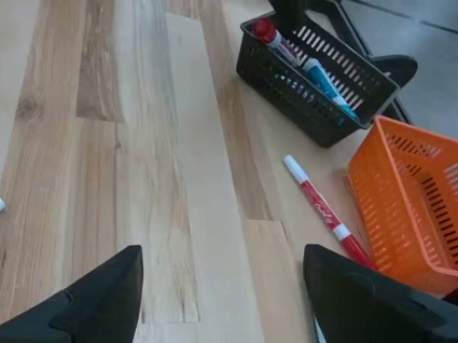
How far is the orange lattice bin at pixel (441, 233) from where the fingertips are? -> 12.9 in
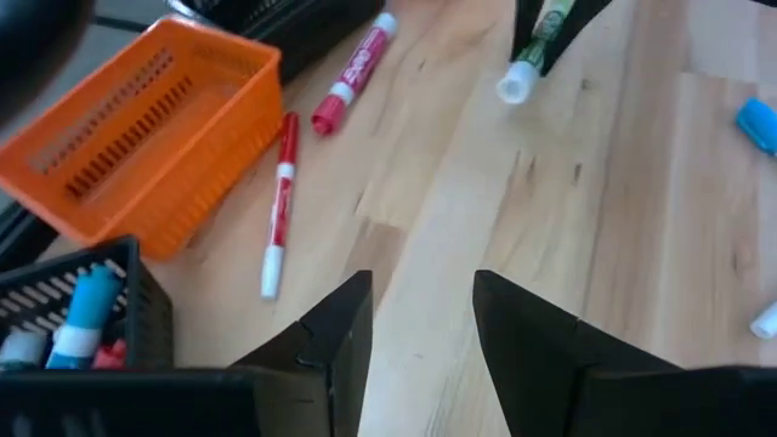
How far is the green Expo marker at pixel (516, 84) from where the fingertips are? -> 6.5 in
